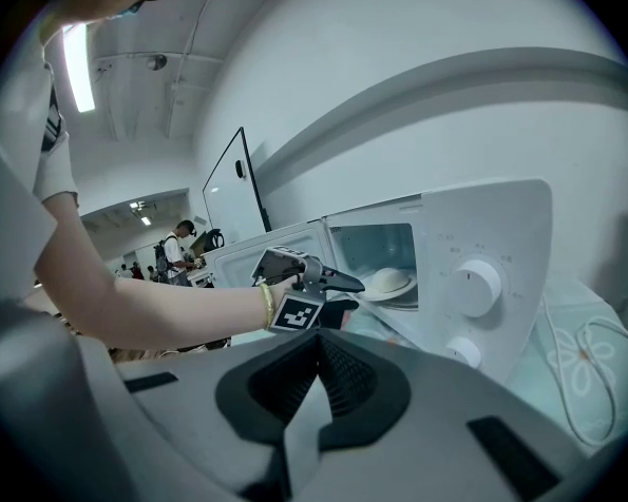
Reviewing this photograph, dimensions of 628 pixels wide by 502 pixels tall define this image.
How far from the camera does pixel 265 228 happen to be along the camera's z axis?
969 mm

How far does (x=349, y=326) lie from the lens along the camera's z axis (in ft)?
1.173

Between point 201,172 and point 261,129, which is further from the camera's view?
point 201,172

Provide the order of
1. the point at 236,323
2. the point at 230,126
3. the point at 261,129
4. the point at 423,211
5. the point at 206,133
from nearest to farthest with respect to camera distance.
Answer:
the point at 423,211, the point at 236,323, the point at 261,129, the point at 230,126, the point at 206,133

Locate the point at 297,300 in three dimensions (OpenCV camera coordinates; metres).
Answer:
(-0.020, 0.057, 0.180)

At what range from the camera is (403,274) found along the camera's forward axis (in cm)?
34.5

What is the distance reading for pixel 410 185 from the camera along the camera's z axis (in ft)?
2.099

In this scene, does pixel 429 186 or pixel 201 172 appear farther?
pixel 201 172

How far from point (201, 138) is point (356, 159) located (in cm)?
242.9

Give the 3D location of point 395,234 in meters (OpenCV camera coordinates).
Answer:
(0.286, -0.057, 0.523)

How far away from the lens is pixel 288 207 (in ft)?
3.960

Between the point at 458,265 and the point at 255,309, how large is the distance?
223mm

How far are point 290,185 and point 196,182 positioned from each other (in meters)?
2.234

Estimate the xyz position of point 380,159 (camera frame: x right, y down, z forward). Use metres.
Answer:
(0.327, -0.449, 0.685)

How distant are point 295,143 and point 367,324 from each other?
1.005m

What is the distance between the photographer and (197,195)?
2254 mm

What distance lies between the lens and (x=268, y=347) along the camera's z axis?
78 millimetres

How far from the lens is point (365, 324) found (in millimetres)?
345

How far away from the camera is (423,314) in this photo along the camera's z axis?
19.3 cm

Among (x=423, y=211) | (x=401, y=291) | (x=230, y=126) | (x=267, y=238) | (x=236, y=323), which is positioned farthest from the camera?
(x=230, y=126)

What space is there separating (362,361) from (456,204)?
0.121 metres

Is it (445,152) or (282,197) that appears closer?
(445,152)

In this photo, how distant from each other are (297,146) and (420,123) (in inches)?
27.85
